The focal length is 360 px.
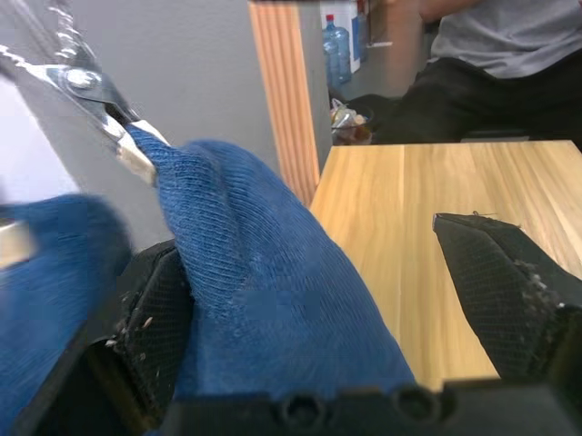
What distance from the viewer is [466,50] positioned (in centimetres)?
83.6

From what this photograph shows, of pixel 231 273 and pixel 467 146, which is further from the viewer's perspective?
pixel 467 146

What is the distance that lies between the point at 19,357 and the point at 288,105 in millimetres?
325

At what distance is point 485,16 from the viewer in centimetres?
79.6

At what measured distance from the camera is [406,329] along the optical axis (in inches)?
10.61

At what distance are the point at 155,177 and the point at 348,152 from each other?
43.1cm

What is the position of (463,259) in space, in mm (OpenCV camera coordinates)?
(44, 11, 93)

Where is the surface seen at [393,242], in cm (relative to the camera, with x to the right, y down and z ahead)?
(9.3, 2.4, 34.1)

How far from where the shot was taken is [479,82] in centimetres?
82.4

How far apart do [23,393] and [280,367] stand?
0.201 ft

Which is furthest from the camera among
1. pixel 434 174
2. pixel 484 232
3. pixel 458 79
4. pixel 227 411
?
pixel 458 79

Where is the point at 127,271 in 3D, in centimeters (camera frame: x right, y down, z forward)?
(-3.7, 1.2, 7.8)

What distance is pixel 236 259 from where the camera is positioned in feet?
0.292

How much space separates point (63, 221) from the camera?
93 mm

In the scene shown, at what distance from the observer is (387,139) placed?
857 millimetres

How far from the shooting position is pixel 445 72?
85.1 cm

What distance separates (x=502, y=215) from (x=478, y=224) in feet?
0.992

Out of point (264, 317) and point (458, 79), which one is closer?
point (264, 317)

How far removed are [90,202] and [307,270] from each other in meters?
0.064

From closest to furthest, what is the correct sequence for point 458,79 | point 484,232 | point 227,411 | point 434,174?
1. point 227,411
2. point 484,232
3. point 434,174
4. point 458,79

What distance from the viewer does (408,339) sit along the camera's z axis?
26.3 cm

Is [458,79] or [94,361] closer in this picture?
[94,361]

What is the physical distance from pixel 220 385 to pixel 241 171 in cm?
5.5
